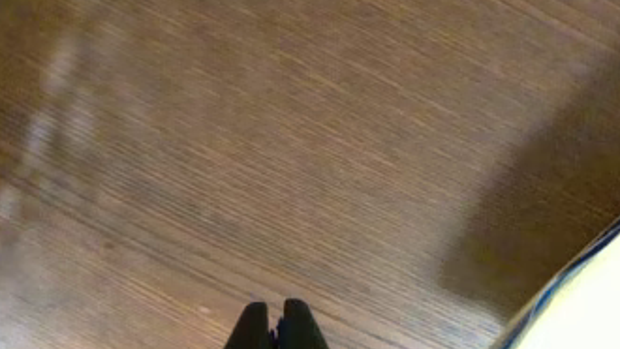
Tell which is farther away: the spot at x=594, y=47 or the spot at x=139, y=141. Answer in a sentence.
The spot at x=139, y=141 lies farther out.
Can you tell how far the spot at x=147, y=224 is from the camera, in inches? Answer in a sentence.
I'd estimate 10.7 in.
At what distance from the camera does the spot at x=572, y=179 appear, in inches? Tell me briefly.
Approximately 9.5 in.
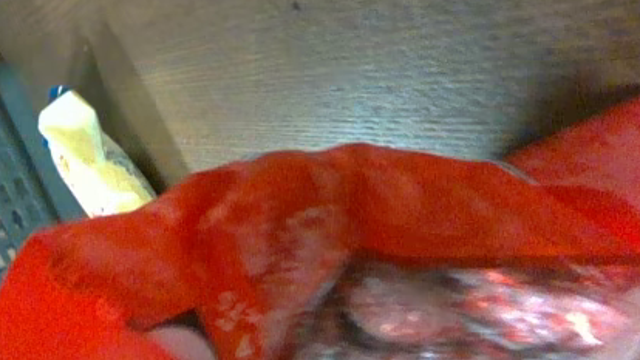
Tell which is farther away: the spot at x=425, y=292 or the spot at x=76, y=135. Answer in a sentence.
The spot at x=76, y=135 lies farther out.
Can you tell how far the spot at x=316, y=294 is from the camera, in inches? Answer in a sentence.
I'd estimate 3.5 in.
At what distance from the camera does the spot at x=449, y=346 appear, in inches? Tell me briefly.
Approximately 3.8 in.
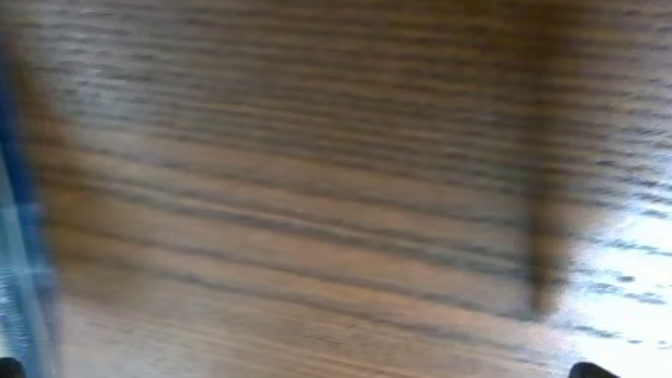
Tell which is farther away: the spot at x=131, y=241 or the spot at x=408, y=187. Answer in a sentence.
The spot at x=131, y=241 lies farther out.
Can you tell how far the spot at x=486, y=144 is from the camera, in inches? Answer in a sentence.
I'd estimate 3.7 in.
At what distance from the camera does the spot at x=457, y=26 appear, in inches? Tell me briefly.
Approximately 3.3 in.
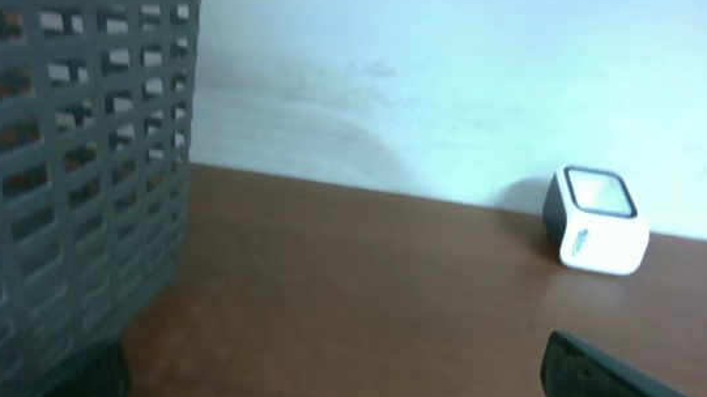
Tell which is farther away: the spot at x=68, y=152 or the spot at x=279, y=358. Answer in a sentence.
The spot at x=279, y=358 lies farther out.
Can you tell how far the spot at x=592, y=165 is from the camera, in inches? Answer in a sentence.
I'd estimate 23.8 in.
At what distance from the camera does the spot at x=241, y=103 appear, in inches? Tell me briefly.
Approximately 25.1 in.
